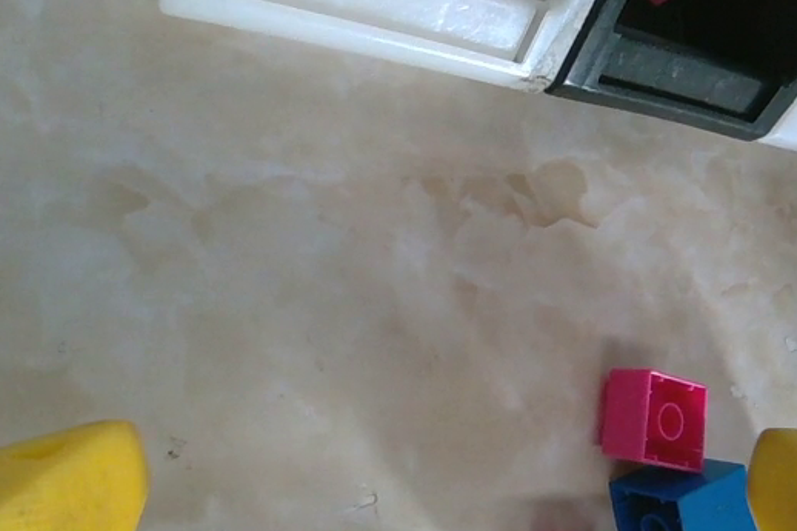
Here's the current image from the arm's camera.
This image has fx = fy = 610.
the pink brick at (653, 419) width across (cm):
3.7
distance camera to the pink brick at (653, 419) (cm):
21.5
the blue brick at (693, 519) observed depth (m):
0.200
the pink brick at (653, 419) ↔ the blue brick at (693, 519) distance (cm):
3.4
